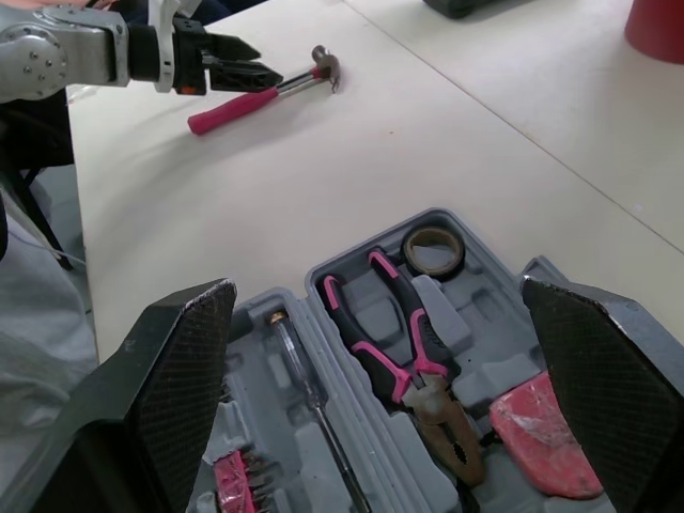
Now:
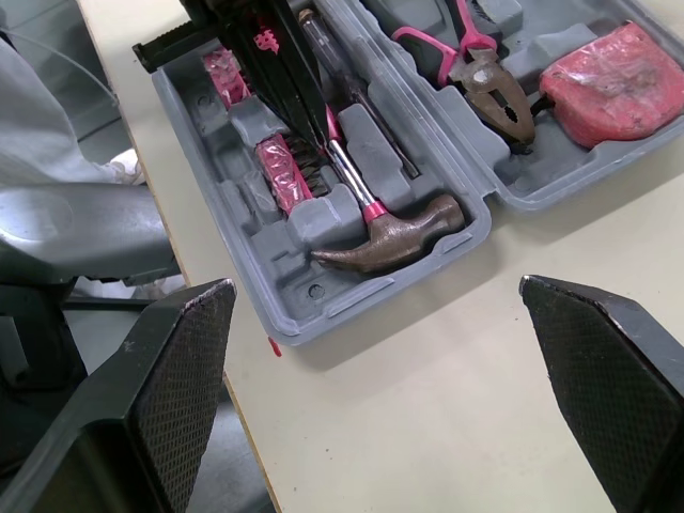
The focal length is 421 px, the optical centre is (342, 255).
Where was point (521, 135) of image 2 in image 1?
[470, 479]
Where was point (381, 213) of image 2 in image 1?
out of view
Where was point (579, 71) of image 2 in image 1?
[523, 412]
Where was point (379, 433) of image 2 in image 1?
out of view
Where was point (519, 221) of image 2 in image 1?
out of view
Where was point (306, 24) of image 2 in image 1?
[276, 327]
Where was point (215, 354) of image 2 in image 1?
on the gripper
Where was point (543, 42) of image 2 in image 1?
[489, 371]
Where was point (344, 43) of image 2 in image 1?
[308, 353]
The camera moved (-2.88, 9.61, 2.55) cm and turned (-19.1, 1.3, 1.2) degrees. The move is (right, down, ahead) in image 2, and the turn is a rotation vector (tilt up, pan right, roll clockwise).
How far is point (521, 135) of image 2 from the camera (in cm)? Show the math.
In image 1: (470, 479)
Lens distortion: small
Without the rotation = (470, 479) rotated by (19.1, -1.3, -1.2) degrees = (449, 318)
Disparity in y = 318 - 135 = 183 px
Pixels from centre = 318 - 255 = 63 px
Depth = (focal length · move down - pixels from centre · move ahead) / disparity = (421 · 9.61 - 63 · 2.55) / 183 = (4045.81 - 160.65) / 183 = 3885.16 / 183 = 21.2 cm
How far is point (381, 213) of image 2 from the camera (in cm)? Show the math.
In image 1: out of view, so can't triangulate
Estimated depth ≈ 20.6 cm
